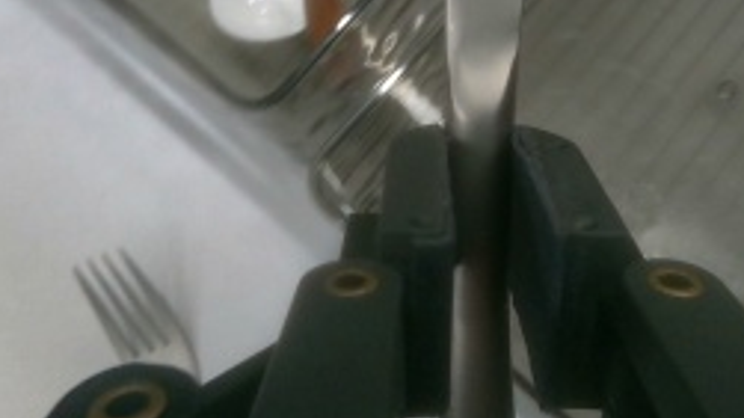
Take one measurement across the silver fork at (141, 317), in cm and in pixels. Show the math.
Physical size ≈ 2.4 cm
Edge pixels: (107, 336), (167, 303)
Apparent size = sqrt((167 - 107)^2 + (336 - 303)^2) = 68 px
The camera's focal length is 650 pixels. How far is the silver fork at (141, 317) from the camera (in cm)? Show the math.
Distance = focal length * physical size / apparent size = 650 * 2.4 / 68 = 22.9 cm
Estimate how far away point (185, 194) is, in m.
0.245
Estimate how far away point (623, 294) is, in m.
0.068
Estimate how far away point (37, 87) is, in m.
0.261
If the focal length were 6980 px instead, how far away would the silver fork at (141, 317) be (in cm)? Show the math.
Distance = focal length * physical size / apparent size = 6980 * 2.4 / 68 = 246.4 cm
